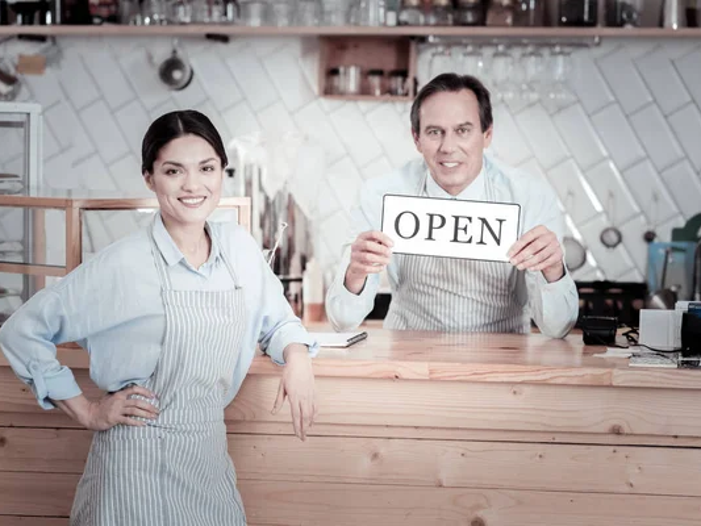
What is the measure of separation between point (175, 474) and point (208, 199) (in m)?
0.56

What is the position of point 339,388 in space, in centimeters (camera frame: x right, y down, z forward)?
(-2, 29, 256)

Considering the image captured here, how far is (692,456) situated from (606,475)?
0.20 m

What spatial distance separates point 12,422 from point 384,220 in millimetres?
1036

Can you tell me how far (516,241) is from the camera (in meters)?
2.63

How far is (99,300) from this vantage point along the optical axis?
215cm

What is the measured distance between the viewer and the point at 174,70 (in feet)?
16.9

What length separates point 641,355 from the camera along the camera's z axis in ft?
8.59

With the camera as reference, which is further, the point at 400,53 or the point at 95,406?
the point at 400,53

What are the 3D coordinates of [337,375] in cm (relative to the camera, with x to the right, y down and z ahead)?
(-3, 26, 254)

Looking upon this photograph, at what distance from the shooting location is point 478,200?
114 inches

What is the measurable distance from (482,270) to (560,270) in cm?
38

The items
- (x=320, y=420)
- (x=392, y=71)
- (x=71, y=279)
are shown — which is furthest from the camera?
(x=392, y=71)

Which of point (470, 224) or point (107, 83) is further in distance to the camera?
point (107, 83)

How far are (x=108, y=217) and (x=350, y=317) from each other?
0.70 metres

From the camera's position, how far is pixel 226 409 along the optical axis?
2.57 m

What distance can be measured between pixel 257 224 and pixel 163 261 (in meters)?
2.44

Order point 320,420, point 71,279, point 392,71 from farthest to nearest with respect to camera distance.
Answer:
point 392,71 → point 320,420 → point 71,279

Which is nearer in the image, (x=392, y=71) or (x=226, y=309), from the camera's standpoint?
(x=226, y=309)

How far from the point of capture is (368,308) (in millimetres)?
2971

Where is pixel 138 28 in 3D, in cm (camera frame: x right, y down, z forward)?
(-94, -105, 488)

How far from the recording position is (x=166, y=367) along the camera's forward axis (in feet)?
7.23

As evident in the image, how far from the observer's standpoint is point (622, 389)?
8.20 feet
